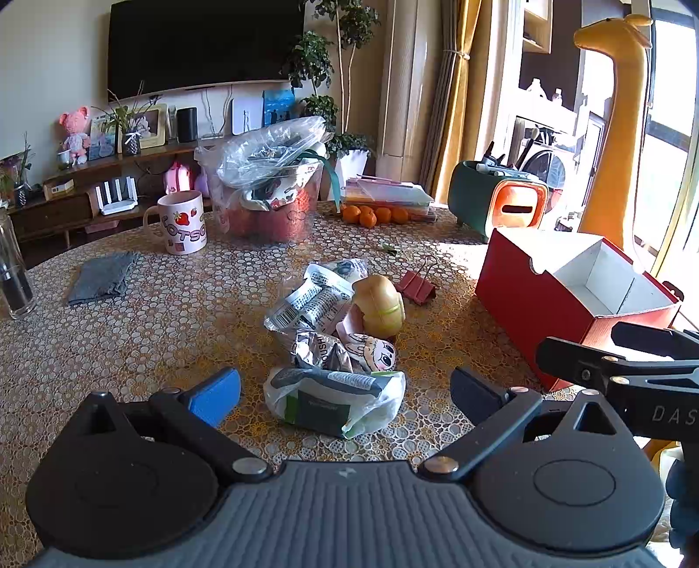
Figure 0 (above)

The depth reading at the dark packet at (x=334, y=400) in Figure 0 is 0.24 m.
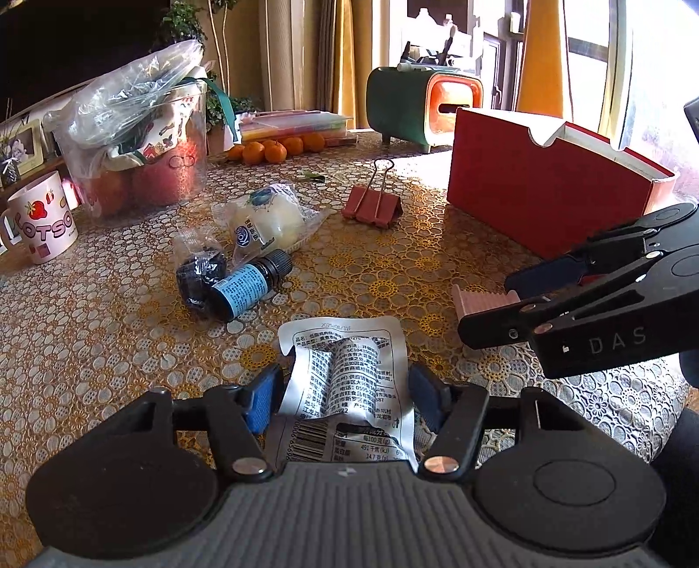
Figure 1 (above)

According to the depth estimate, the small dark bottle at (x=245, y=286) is 0.20 m from the camera.
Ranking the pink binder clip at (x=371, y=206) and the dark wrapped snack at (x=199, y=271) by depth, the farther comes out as the pink binder clip.
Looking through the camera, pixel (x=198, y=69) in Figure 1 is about 0.32 m away.
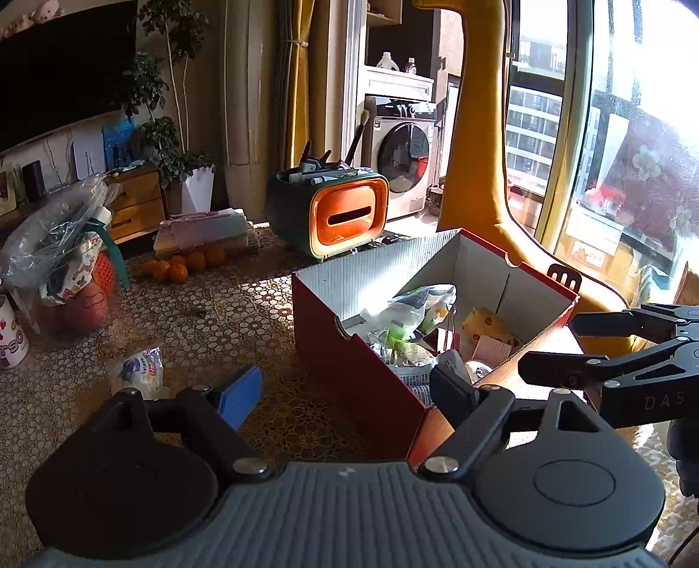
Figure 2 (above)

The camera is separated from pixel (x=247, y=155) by 1.62 m.
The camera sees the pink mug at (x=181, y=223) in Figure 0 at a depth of 0.49 m.
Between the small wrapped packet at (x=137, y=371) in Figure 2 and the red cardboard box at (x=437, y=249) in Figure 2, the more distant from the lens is the red cardboard box.
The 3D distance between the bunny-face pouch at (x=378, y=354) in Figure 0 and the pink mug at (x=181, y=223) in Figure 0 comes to 0.39 m.
